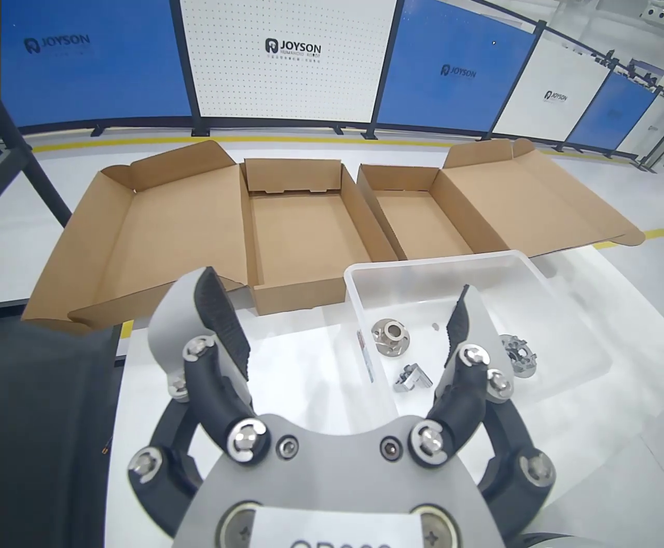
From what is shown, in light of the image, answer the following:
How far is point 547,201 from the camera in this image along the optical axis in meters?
0.49

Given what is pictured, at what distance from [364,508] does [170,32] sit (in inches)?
88.23

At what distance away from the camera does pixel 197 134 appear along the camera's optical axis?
181.3cm

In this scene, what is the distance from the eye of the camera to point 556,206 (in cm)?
48.4

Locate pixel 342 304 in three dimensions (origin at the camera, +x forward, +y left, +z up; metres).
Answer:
(0.389, -0.026, -0.045)

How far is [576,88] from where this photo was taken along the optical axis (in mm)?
2008

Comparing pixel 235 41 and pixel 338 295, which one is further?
pixel 235 41

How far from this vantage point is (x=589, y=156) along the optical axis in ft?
8.01

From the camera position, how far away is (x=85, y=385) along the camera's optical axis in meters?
0.42

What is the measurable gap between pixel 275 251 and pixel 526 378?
17.08 inches

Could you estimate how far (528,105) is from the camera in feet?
6.75

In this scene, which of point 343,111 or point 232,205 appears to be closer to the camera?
point 232,205

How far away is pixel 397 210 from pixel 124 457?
59.6 cm

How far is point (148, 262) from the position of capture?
0.36 meters

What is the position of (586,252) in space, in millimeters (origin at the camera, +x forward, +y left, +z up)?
(545, -616, 56)

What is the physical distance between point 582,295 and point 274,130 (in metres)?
2.03

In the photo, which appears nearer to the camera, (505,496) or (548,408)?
(505,496)
